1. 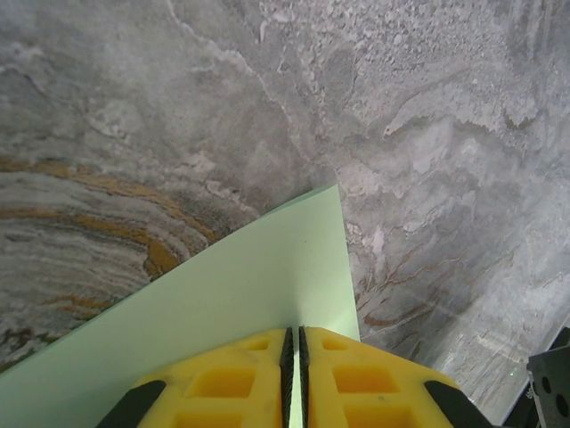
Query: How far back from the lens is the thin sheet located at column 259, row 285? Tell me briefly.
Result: I'd say 8.1 cm.
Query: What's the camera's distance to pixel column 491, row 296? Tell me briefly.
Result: Close to 19.7 cm.
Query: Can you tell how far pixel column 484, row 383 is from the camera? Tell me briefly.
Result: It's about 23.9 cm away.
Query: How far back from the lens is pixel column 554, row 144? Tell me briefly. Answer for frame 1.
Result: Maybe 20.0 cm.
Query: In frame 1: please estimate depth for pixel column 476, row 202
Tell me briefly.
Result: Around 15.0 cm.
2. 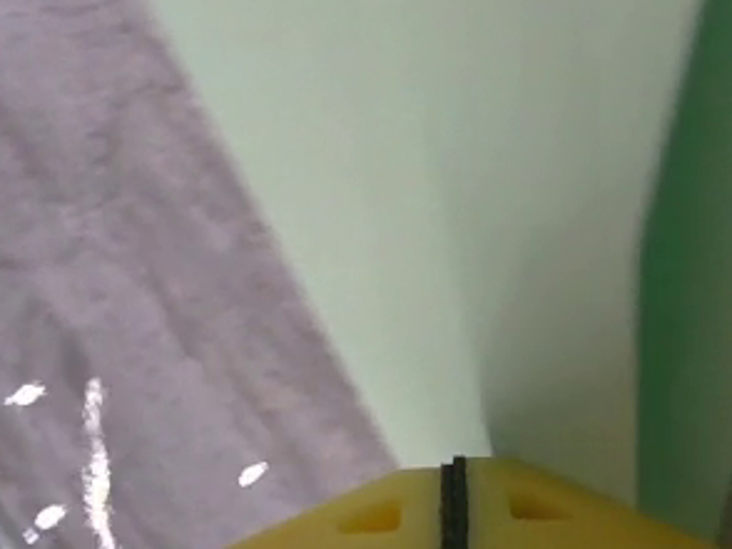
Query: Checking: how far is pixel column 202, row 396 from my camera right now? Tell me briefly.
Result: Pixel column 202, row 396 sits about 15.0 cm away.
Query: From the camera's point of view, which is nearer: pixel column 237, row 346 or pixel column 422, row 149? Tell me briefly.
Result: Should be pixel column 422, row 149.
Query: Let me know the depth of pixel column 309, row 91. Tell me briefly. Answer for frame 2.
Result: 10.3 cm from the camera.
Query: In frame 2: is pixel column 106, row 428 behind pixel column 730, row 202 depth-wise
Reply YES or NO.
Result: YES.
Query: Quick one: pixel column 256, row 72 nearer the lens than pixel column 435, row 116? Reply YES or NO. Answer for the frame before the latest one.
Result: YES.
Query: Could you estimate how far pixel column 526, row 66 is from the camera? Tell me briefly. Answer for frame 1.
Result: The depth is 14.7 cm.
